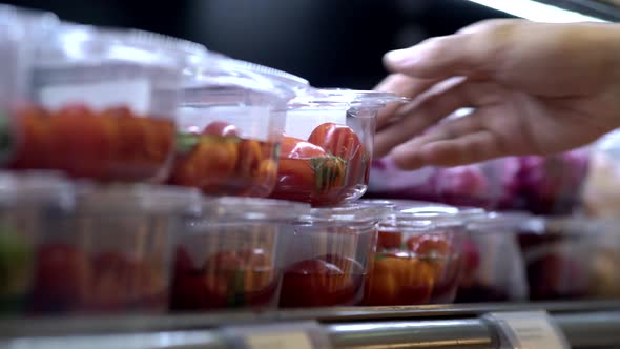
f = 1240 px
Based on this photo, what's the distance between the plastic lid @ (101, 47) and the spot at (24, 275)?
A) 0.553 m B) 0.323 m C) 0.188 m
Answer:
C
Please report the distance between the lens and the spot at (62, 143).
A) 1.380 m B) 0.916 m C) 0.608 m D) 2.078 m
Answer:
B
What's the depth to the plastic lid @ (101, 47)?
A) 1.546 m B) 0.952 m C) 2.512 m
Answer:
B
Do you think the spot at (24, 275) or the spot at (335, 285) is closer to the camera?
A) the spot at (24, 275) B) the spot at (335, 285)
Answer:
A
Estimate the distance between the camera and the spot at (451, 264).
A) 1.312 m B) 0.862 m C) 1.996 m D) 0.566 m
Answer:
A
